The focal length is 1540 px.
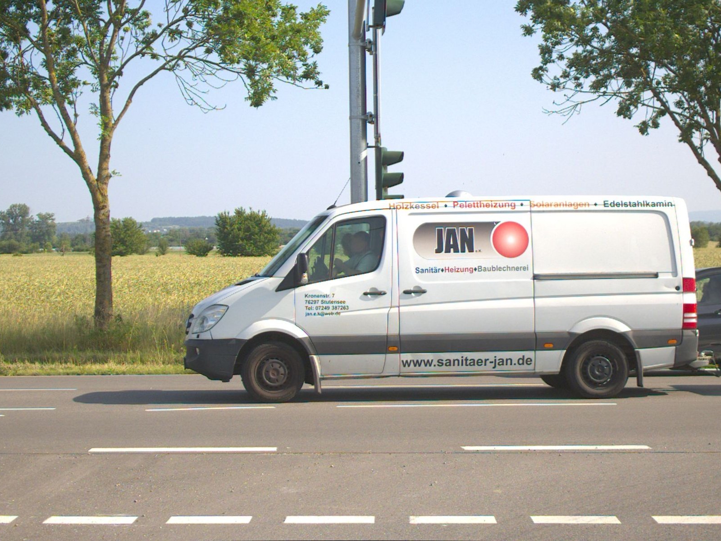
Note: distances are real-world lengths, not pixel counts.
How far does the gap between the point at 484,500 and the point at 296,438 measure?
393 centimetres

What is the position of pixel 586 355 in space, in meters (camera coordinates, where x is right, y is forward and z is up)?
(2.53, 17.28, -0.94)

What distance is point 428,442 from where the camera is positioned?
13.2 m

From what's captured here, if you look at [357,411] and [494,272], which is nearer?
[357,411]

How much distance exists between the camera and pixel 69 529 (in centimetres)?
874

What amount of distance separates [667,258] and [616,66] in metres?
20.8

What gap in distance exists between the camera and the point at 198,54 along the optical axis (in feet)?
110

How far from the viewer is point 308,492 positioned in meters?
10.2

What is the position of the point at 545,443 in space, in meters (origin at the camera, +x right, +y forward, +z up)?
(1.54, 12.92, -1.44)

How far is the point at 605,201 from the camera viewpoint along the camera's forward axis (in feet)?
57.2

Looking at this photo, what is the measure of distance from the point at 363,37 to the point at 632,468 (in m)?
14.2

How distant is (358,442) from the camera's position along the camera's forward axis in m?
13.0

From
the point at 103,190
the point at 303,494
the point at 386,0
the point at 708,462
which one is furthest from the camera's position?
the point at 103,190

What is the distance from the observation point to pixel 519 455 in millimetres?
12199

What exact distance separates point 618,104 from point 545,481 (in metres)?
22.6

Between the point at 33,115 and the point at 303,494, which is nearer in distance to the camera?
the point at 303,494

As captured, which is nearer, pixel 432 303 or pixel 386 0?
pixel 432 303

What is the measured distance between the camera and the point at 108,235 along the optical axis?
33.0 metres

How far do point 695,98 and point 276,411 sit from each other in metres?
20.1

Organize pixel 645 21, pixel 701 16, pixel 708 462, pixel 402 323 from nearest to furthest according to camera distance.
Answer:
pixel 708 462 → pixel 402 323 → pixel 701 16 → pixel 645 21

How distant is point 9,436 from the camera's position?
1367 cm

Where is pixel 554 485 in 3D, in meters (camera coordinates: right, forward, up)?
(1.31, 10.44, -1.44)

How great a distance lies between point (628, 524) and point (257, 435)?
17.7 feet
